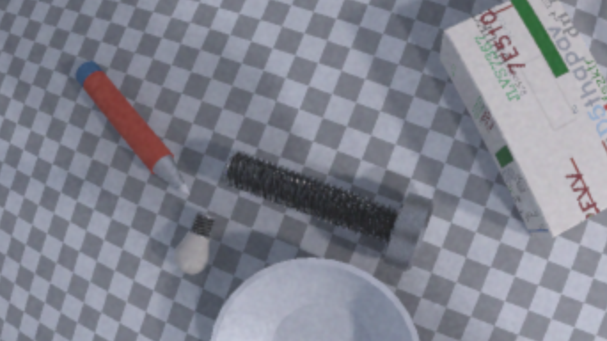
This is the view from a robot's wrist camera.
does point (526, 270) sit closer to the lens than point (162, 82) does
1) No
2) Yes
2)
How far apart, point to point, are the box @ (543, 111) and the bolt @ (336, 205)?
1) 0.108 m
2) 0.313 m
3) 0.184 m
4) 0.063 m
1)
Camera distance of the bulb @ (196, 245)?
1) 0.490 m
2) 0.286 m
2)
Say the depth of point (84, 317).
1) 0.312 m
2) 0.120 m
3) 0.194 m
1)
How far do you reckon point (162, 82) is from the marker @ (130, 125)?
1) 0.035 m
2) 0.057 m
1)
